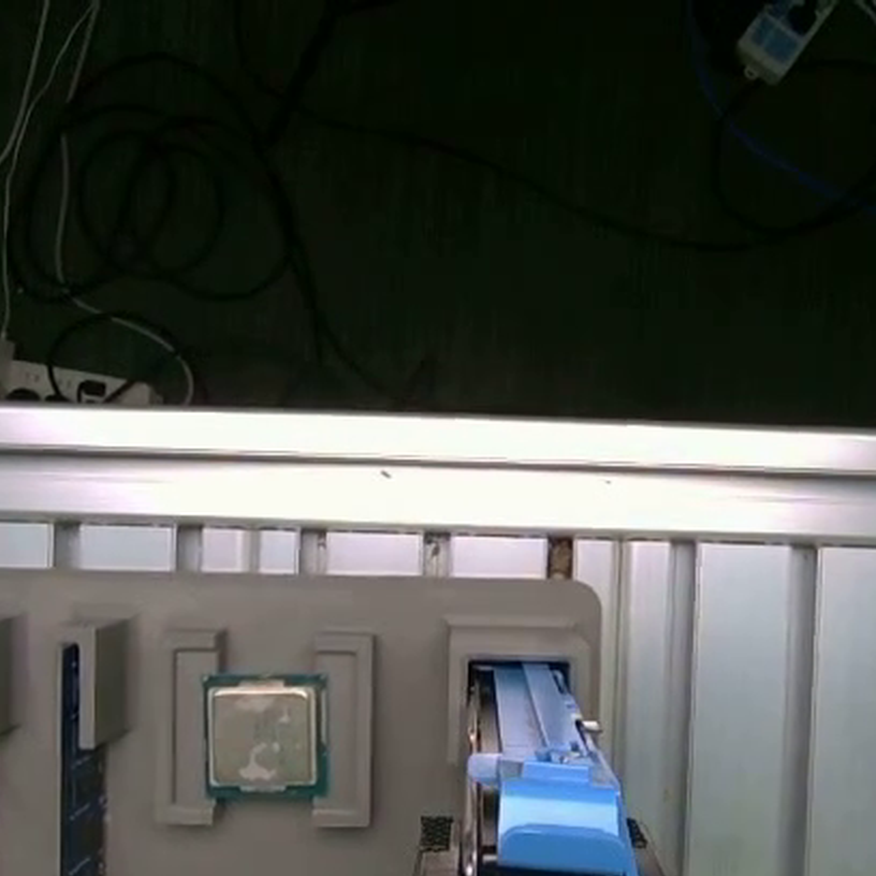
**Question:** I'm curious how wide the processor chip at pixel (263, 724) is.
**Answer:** 3.4 centimeters

